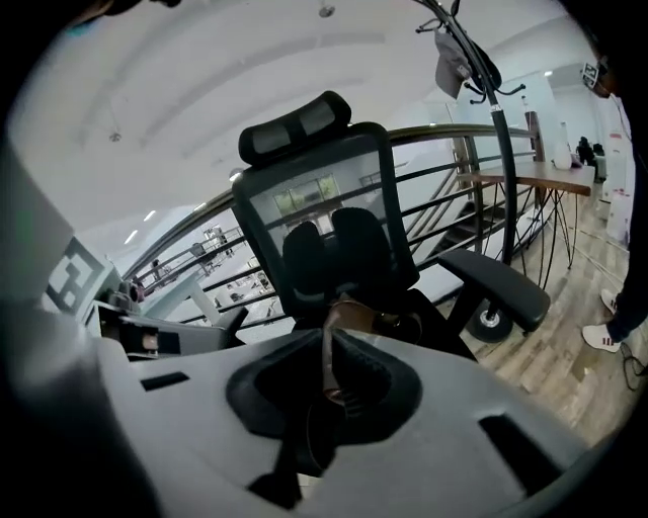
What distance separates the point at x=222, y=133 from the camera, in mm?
2712 millimeters

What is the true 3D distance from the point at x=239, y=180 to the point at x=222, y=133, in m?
4.196 meters

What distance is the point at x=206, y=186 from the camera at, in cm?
396.3 centimeters

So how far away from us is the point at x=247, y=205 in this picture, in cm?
45.3 centimeters

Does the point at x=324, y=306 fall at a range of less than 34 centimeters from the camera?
no

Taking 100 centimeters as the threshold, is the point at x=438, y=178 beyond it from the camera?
yes

